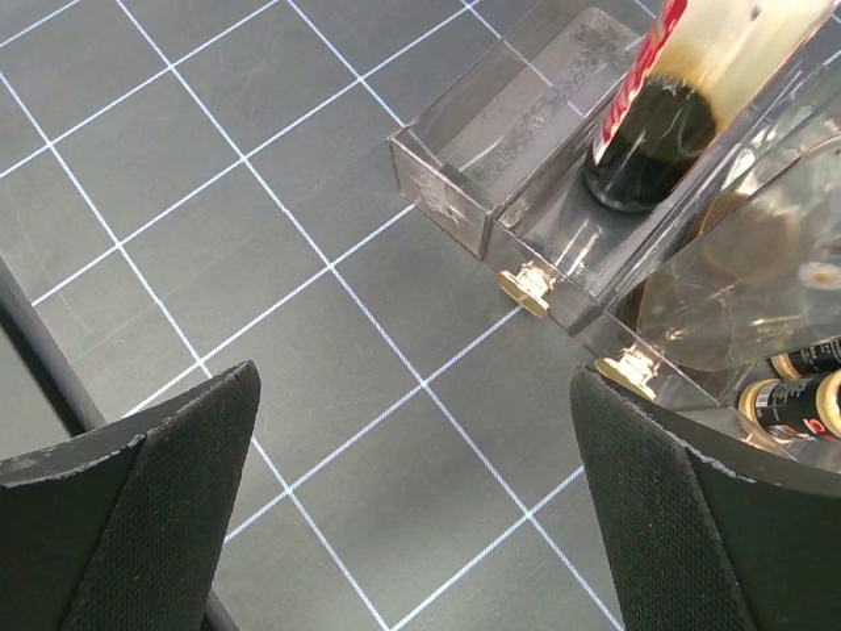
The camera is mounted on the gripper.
Would the hand remain short of the tall bottle at (711,53) following a 8.1 cm forward move along its axis? Write 1 for yes and 0 for no.
1
You're trying to reach the tall bottle at (711,53). Move left or right? Answer in a sentence.
Relative to the end effector, the tall bottle at (711,53) falls on the right.
